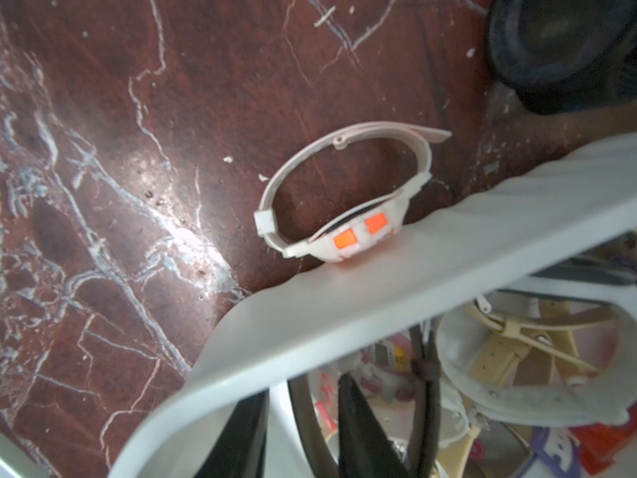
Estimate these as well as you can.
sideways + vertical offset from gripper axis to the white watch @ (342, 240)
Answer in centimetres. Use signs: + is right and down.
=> [+1.3, -4.7]
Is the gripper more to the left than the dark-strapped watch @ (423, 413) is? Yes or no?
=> Yes.
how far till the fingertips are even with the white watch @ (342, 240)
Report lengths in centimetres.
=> 1.5
